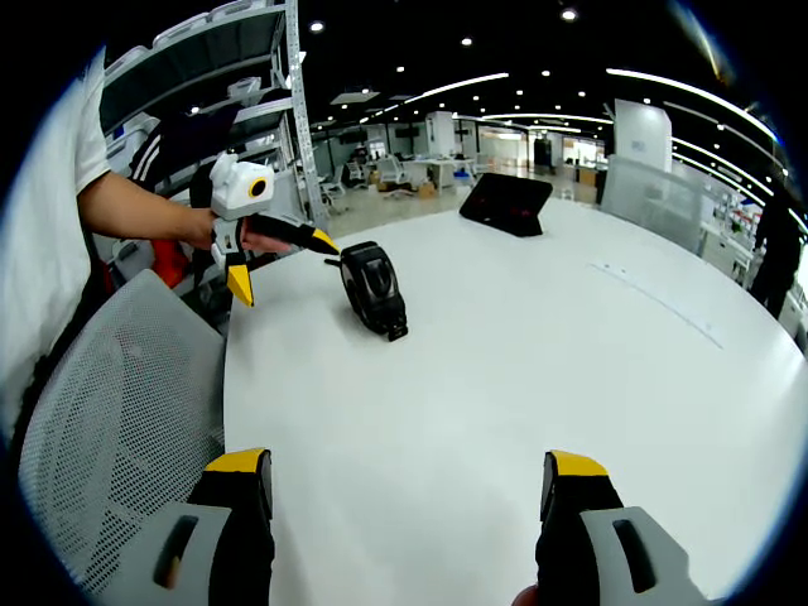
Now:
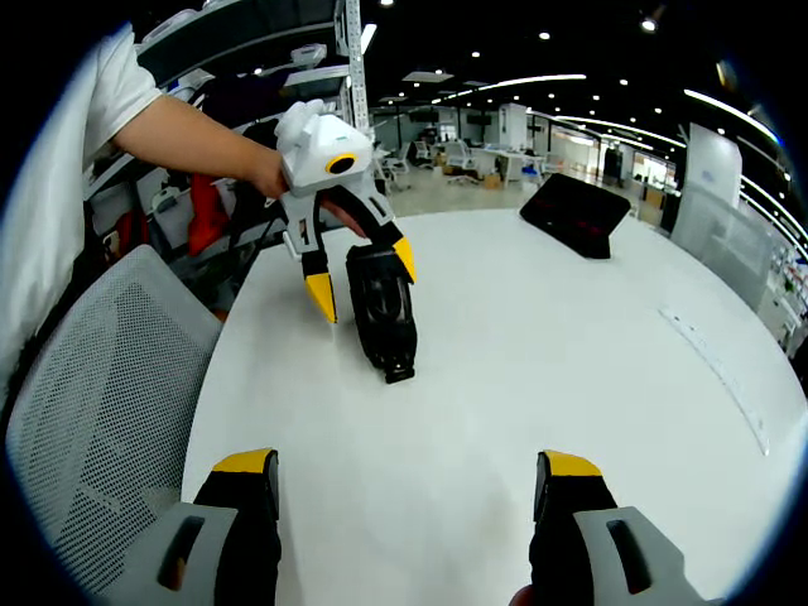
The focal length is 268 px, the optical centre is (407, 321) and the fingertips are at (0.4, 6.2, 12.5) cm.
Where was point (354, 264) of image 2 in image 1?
[350, 258]
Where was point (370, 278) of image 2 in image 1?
[367, 263]
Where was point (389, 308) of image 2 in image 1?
[384, 284]
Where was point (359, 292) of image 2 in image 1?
[359, 276]
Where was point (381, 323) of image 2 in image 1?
[378, 298]
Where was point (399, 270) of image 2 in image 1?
[385, 257]
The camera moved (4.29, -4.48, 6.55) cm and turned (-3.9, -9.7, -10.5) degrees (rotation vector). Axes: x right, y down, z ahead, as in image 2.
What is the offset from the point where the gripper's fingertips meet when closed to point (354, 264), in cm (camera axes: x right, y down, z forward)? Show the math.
Same point in image 1: (350, 258)
Lens distortion: small
With the camera's turn undone = (350, 258) rotated by (3.9, 9.7, 10.5) degrees = (409, 234)
Disparity in x = 409 - 354 = 55 px
Pixels from centre = 409 - 407 = 2 px
Depth = (focal length · move right - pixels from centre · move ahead) / disparity = (268 · 4.29 - 2 · 6.55) / 55 = (1149.72 - 13.1) / 55 = 1136.62 / 55 = 20.7 cm
Right of the camera = (x - centre x) · depth / focal length = (354 - 407) · 20.7 / 268 = -4.1 cm
Down from the camera = (y - centre y) · depth / focal length = (264 - 321) · 20.7 / 268 = -4.4 cm
Offset = (right, down, depth) - fingertips = (-4.1, -4.4, 20.7) - (0.4, 6.2, 12.5) = (-4.5, -10.6, 8.2) cm
If I closed now, would that point be between the fingertips? no
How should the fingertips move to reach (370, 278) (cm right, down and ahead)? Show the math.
Same point in image 1: (367, 263)
Lens distortion: small
With the camera's turn undone = (367, 263) rotated by (3.9, 9.7, 10.5) degrees = (425, 242)
Disparity in x = 425 - 370 = 55 px
Pixels from centre = 425 - 407 = 18 px
Depth = (focal length · move right - pixels from centre · move ahead) / disparity = (268 · 4.29 - 18 · 6.55) / 55 = (1149.72 - 117.9) / 55 = 1031.82 / 55 = 18.8 cm
Right of the camera = (x - centre x) · depth / focal length = (370 - 407) · 18.8 / 268 = -2.6 cm
Down from the camera = (y - centre y) · depth / focal length = (278 - 321) · 18.8 / 268 = -3.0 cm
Offset = (right, down, depth) - fingertips = (-2.6, -3.0, 18.8) - (0.4, 6.2, 12.5) = (-3.0, -9.2, 6.3) cm
If I closed now, would that point be between the fingertips? no
